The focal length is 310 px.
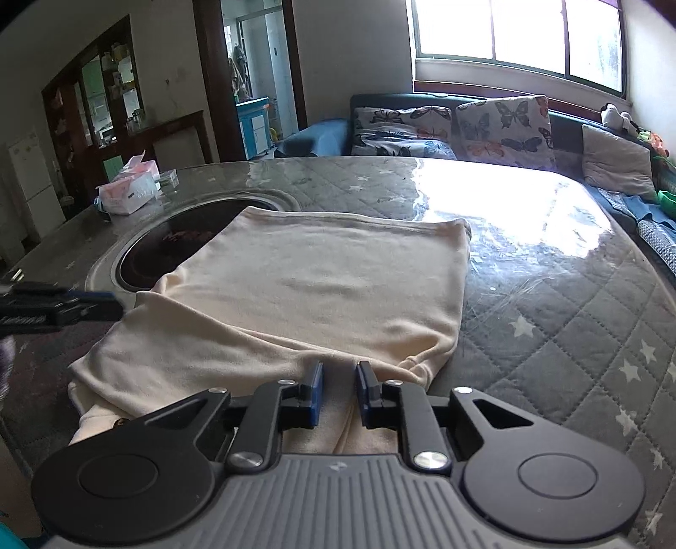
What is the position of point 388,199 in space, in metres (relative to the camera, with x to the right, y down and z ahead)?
(0.065, -0.125, 0.396)

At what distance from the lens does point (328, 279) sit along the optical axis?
26.6 cm

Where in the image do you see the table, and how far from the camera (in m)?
(549, 304), 0.217 m

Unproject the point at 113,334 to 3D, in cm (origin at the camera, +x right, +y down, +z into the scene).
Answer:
(-18.6, 3.3, 20.8)

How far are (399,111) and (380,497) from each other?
196.1 cm

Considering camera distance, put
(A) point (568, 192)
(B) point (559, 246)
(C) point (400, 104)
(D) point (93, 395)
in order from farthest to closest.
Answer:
1. (C) point (400, 104)
2. (A) point (568, 192)
3. (B) point (559, 246)
4. (D) point (93, 395)

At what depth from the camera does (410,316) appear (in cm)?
21.8

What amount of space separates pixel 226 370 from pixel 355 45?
86.43 inches

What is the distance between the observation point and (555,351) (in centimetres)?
18.1

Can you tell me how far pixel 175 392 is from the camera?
0.570 ft

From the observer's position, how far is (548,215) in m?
0.339

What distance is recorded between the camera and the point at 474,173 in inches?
18.43

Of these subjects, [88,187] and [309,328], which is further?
[88,187]

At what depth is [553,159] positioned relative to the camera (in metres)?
1.421

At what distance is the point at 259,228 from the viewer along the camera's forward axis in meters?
0.361

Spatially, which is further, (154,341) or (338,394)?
(154,341)

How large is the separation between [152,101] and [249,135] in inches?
44.99

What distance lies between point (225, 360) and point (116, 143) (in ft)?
10.032

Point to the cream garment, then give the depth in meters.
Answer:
(320, 291), 0.254 meters
